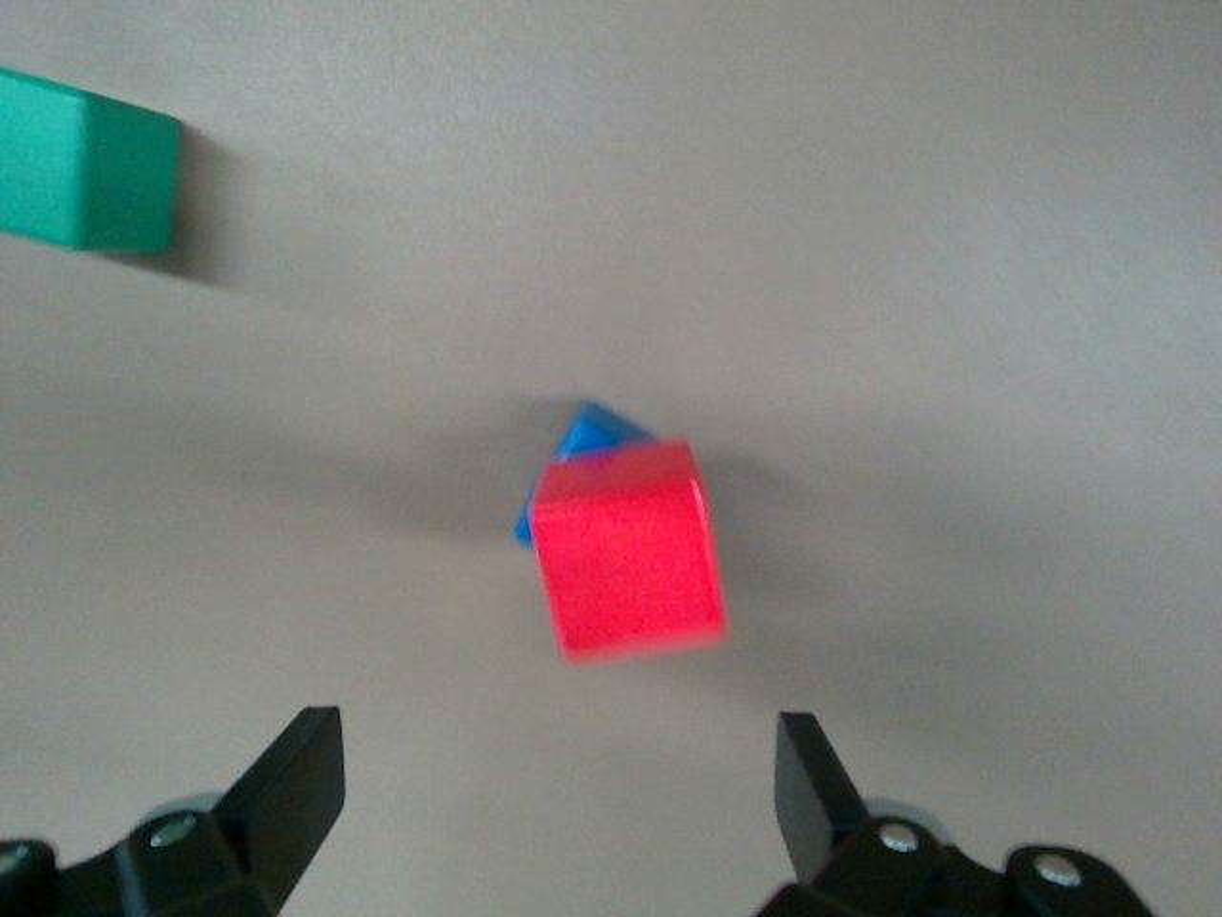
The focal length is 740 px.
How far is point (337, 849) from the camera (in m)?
0.362
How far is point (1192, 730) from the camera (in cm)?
33.2
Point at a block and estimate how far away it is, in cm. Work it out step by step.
Position in the image: (86, 161)
Opposite edges: (79, 249), (91, 93)
Size in the image = √((91 − 79)² + (249 − 93)²) = 156 px
Real size ≈ 4.9 cm
Depth = focal length × real size / size in the image = 740 × 4.9 / 156 = 23.2 cm
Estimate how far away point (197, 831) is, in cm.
10.7
